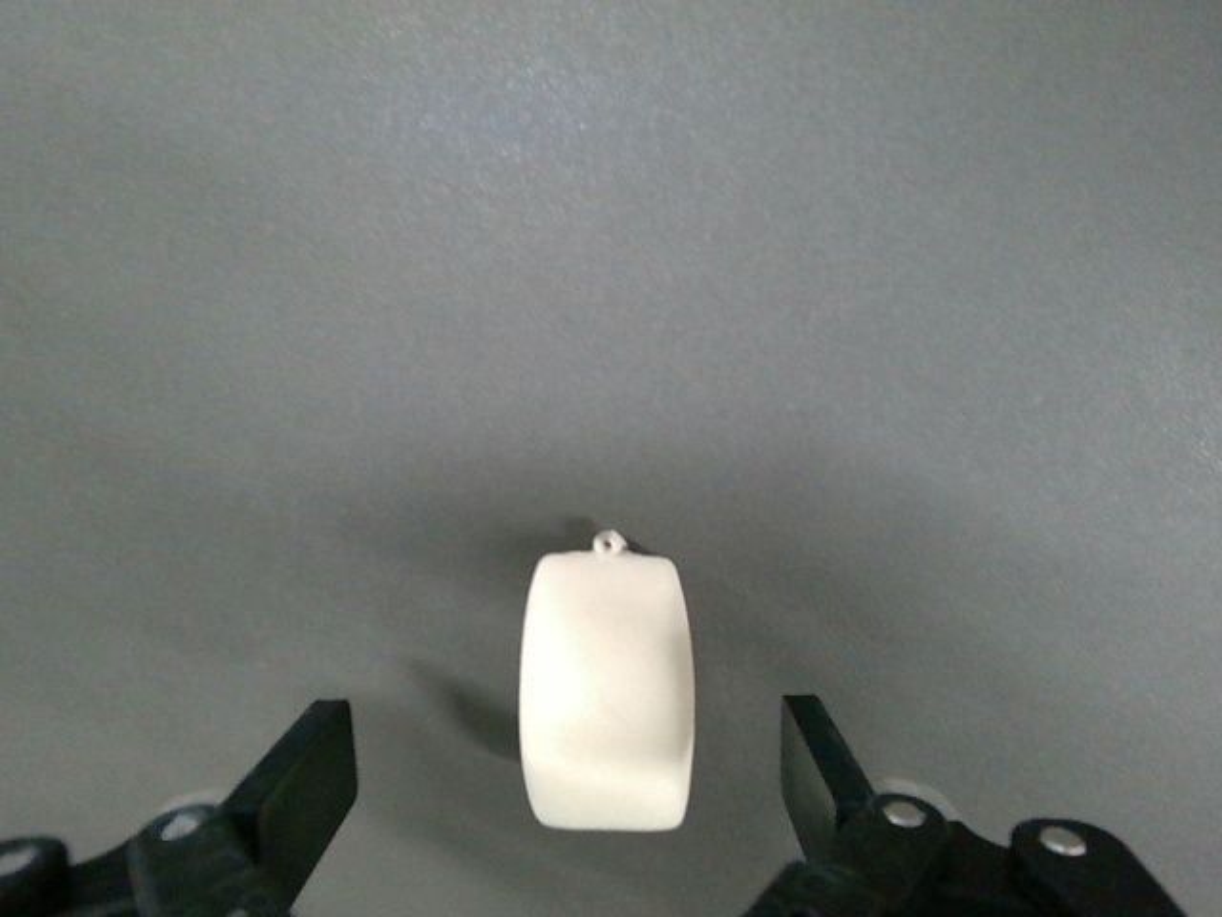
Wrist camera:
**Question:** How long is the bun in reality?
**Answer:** 2.5 inches

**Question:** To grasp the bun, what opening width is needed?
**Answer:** 1.4 inches

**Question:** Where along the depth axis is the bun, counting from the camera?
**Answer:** 5.7 inches

